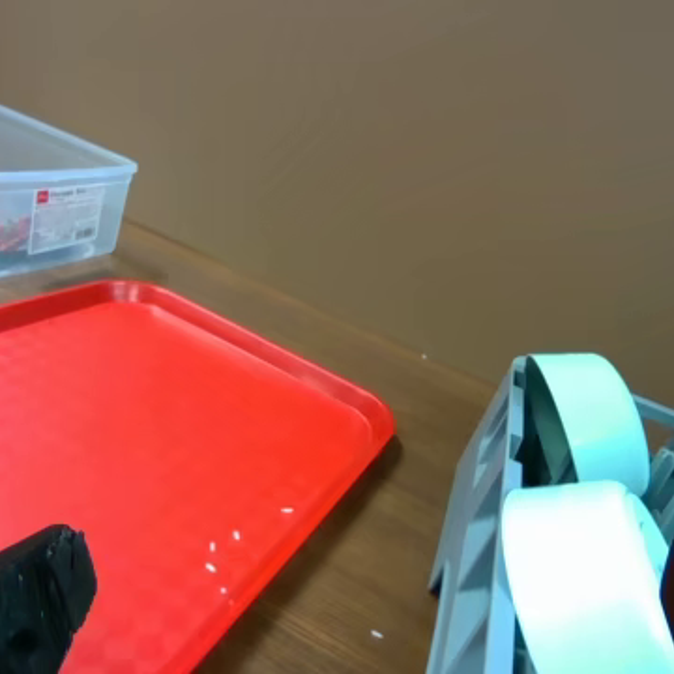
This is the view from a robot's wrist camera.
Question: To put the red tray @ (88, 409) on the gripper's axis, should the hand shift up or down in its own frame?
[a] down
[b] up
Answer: a

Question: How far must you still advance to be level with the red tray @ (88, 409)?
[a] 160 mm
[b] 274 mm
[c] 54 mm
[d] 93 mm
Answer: b

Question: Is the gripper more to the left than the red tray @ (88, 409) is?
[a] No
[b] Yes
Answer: a

